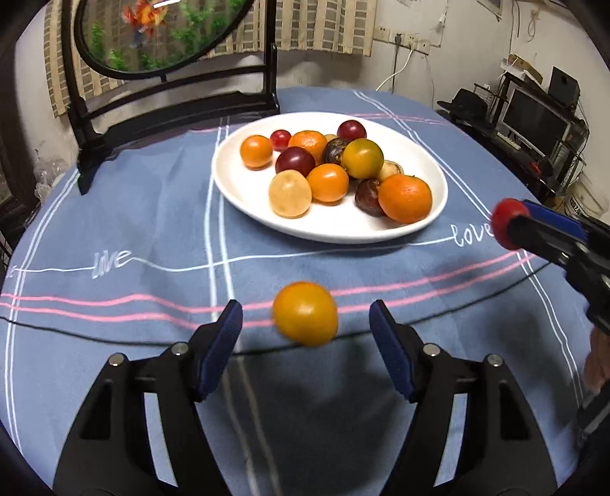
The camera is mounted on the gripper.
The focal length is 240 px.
What's the actual width across the pale round fruit @ (289, 188)? 3.5 centimetres
In terms of depth, which comes first from the camera: the red tomato @ (505, 216) or the large orange mandarin @ (405, 197)? the red tomato
please estimate depth for the white plate 20.3 centimetres
